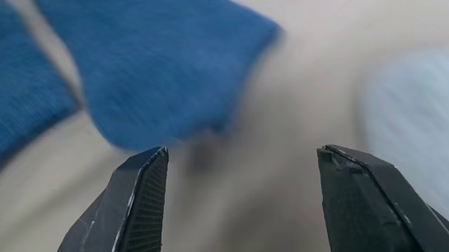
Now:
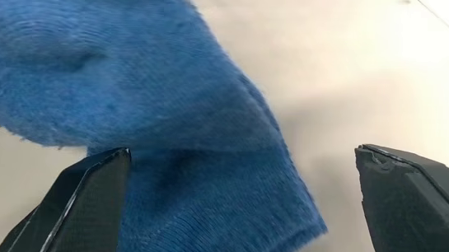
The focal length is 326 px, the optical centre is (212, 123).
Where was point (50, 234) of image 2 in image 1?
on the gripper
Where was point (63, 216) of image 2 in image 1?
on the gripper
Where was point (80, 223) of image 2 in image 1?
on the gripper
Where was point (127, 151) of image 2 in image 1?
on the gripper
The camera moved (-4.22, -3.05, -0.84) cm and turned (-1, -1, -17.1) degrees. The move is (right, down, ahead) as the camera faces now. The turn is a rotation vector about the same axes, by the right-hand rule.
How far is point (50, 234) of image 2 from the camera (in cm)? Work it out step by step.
Same point in image 1: it moves with the camera, so can't triangulate
Depth ≈ 6.0 cm
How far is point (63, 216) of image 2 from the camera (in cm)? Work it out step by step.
Same point in image 1: it moves with the camera, so can't triangulate
Depth ≈ 6.3 cm
